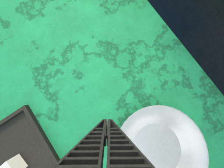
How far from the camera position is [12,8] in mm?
249

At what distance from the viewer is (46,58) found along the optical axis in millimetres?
231

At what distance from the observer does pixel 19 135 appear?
203mm

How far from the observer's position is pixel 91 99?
0.219 m

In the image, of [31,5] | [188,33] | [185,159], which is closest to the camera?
[185,159]

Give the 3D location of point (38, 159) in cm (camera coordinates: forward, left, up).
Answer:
(19.8, 13.7, -14.0)

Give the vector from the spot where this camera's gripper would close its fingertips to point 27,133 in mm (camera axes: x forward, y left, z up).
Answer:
(82, 157, -49)

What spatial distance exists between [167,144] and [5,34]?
0.414 metres

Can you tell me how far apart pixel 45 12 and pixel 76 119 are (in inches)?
10.06

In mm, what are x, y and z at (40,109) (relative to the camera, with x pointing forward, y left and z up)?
(214, 145, -52)

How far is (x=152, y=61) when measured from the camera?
23.4 cm

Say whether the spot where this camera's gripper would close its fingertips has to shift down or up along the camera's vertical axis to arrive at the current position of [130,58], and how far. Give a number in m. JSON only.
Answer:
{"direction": "up", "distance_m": 0.103}

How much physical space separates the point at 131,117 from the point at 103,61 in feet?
0.419

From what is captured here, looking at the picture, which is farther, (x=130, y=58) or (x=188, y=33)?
(x=188, y=33)

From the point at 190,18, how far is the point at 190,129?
10.82 inches

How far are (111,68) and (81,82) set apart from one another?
0.072 meters

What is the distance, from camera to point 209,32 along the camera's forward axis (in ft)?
0.846

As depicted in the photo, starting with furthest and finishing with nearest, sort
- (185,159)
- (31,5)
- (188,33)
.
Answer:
1. (188,33)
2. (31,5)
3. (185,159)

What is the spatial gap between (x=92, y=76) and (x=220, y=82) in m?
0.358

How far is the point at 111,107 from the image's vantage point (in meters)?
0.218

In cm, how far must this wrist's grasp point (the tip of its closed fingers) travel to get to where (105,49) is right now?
16.8

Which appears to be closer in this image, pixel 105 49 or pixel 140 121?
pixel 140 121

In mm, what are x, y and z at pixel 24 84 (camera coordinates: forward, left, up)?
(222, 182, -1)

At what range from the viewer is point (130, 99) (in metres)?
0.221

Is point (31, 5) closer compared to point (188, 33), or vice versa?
point (31, 5)

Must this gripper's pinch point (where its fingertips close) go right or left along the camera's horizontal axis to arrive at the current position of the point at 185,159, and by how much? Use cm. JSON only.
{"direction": "right", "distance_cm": 14.1}

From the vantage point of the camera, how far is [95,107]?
21.7cm
